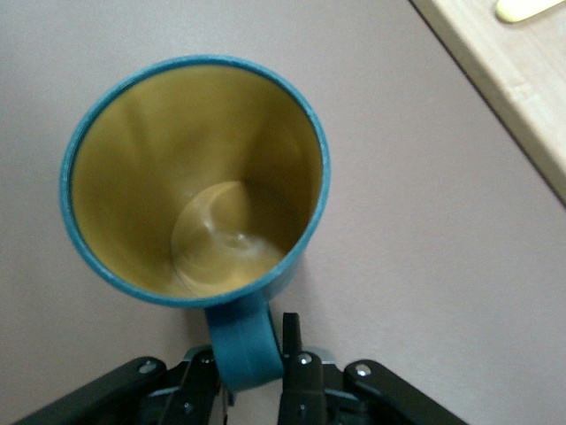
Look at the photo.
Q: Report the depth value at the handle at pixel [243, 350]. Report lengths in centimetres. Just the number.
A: 10.5
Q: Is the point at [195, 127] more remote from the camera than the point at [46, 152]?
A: No
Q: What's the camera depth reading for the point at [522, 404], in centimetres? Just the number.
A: 19.2
